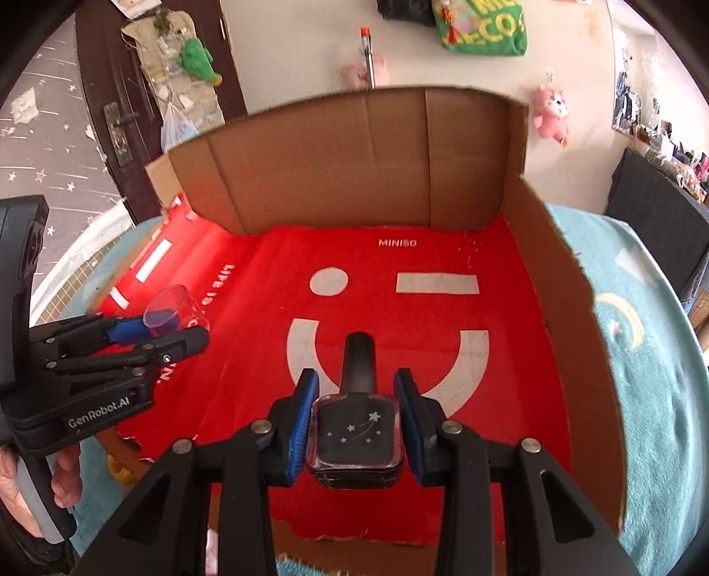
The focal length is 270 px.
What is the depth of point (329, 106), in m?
0.18
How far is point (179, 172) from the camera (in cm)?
24.0
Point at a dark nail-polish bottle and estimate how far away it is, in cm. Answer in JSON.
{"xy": [354, 439], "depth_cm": 8.4}
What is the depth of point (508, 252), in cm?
19.0
